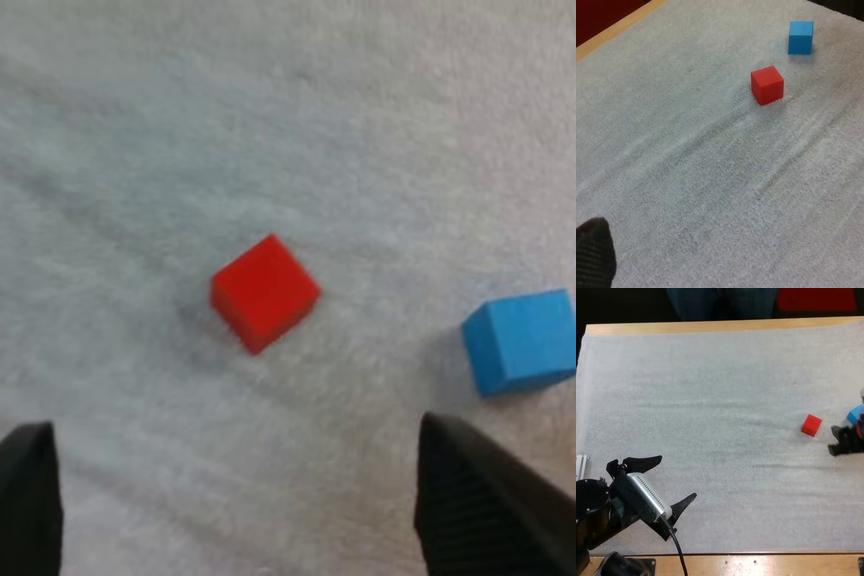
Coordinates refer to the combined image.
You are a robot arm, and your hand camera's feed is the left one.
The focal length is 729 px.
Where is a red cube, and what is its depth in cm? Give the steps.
Position in the image: (265, 292)
Edges: (226, 322), (300, 263)
Size in pixels = sqrt((300 - 226)^2 + (322 - 263)^2) = 95 px
True size: about 4.8 cm
Distance = focal length * true size / size in pixels = 729 * 4.8 / 95 = 36.8 cm
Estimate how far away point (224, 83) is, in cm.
43.8
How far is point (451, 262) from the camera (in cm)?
39.7
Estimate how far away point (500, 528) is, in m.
0.090
